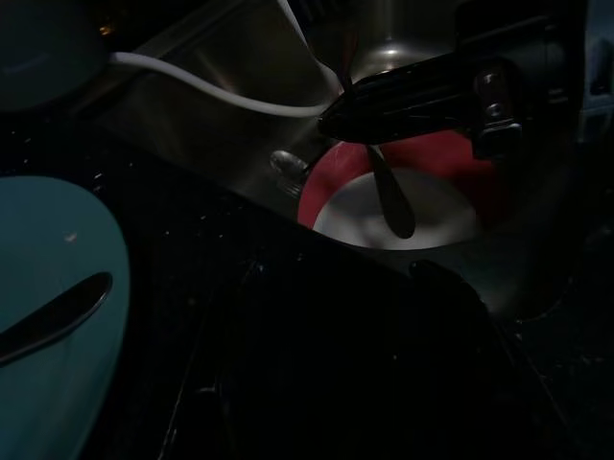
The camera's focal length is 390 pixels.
Where in the image do you see a red-rimmed white plate, and how far from the camera (in centimeters)? Not visible? Then just say 'unknown'. -> (330,176), 42.4 cm
